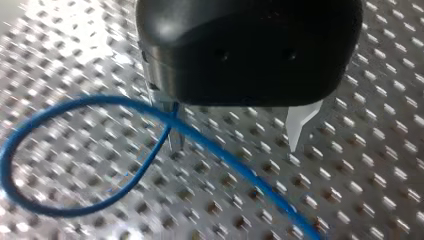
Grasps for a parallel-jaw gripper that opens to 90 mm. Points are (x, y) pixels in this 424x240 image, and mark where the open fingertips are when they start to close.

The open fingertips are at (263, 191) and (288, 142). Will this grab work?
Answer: No

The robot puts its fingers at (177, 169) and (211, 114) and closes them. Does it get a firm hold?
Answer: Yes

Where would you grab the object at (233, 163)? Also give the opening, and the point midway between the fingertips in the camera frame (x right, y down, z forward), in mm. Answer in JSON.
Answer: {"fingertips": [[174, 177], [209, 103]], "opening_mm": 46, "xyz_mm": [-12, 5, 166]}

